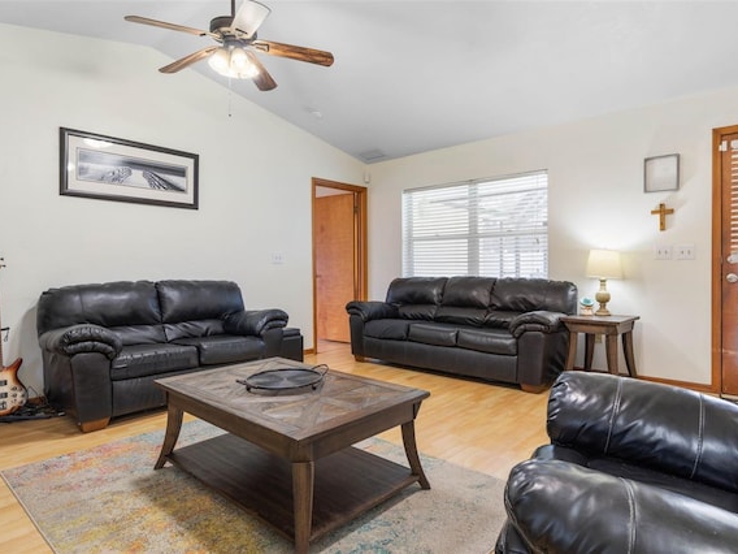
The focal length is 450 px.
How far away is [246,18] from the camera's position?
247 cm

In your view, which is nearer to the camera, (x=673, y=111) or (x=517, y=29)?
(x=517, y=29)

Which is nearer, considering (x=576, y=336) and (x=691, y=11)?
(x=691, y=11)

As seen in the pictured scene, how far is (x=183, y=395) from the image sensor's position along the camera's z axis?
2.12 m

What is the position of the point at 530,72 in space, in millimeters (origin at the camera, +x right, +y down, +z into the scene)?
(1311, -1659, 3621)

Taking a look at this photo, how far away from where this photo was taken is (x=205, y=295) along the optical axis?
4.13 m

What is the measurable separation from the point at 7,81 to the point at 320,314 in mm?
4403

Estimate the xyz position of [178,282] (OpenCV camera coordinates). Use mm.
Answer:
(-1720, 52, 4061)

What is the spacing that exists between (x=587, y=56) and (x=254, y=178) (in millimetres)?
3322

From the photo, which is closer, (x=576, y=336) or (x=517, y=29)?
(x=517, y=29)

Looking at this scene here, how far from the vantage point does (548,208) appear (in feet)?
14.9

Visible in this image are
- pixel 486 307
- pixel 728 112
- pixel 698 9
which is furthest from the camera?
pixel 486 307

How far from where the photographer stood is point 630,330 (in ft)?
12.7

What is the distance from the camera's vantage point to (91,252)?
376 centimetres

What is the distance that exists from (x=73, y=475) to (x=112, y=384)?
77 centimetres

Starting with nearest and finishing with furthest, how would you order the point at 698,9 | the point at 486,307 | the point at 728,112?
the point at 698,9 < the point at 728,112 < the point at 486,307

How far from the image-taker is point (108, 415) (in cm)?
299

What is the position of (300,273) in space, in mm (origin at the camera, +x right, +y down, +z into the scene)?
(-809, -40, 5325)

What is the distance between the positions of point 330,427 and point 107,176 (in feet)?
10.9

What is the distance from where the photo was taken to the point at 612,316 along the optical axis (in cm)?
391

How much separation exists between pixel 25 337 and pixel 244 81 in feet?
9.70

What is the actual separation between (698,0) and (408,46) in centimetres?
188

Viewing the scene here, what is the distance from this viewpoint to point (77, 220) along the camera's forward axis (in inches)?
145
